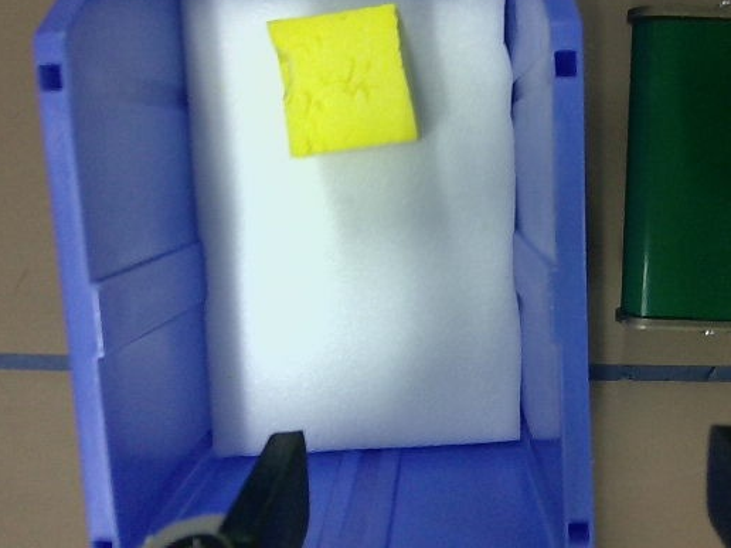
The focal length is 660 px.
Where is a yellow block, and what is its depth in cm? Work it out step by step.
Pixel: (349, 101)
Endpoints: (331, 15), (354, 147)
Apparent size = sqrt((354 - 331)**2 + (147 - 15)**2) = 134 px
True size ~ 6.0 cm
Depth = focal length * true size / apparent size = 660 * 6.0 / 134 = 29.6 cm
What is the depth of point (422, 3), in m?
0.347
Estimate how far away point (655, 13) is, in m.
0.314
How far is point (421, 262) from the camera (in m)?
0.359
